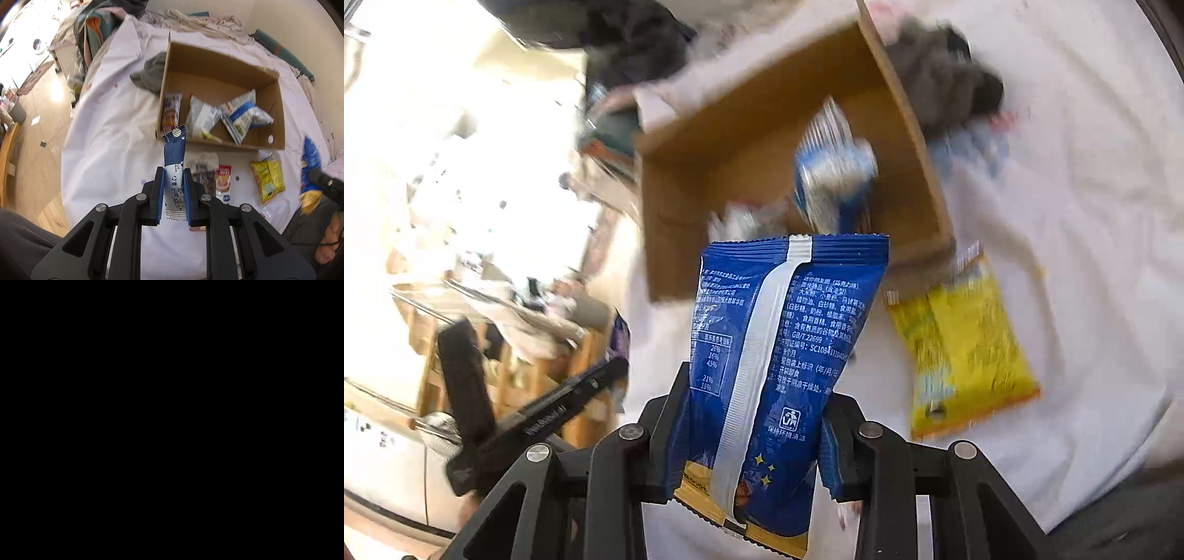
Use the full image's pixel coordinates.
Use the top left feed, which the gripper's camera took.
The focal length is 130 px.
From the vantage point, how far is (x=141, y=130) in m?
0.28

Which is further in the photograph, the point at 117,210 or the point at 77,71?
the point at 77,71

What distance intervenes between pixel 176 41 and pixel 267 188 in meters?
0.36

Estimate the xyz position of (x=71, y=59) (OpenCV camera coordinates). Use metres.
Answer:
(-0.553, -0.433, 0.469)

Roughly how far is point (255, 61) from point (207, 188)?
29.84 inches

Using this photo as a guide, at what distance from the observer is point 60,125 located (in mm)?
757

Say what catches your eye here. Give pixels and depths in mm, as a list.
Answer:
- white sheet (112,129): 272 mm
- orange snack bar (171,112): 271 mm
- yellow snack bag (268,179): 231 mm
- grey cloth (150,73): 329 mm
- open cardboard box (215,62): 250 mm
- dark packet (204,172): 245 mm

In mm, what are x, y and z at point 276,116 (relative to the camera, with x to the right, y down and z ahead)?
(255, -52, 249)

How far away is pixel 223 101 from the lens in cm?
31.4

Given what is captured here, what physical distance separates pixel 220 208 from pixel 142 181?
186mm

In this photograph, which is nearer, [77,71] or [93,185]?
[93,185]

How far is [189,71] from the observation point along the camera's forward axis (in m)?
0.30

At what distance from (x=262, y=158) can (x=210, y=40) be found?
730mm

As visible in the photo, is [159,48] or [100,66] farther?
[159,48]

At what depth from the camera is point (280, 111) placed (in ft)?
0.77

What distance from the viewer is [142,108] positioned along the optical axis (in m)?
0.30

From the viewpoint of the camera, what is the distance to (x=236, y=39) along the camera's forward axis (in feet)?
2.24

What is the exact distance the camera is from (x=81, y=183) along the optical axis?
19.7cm
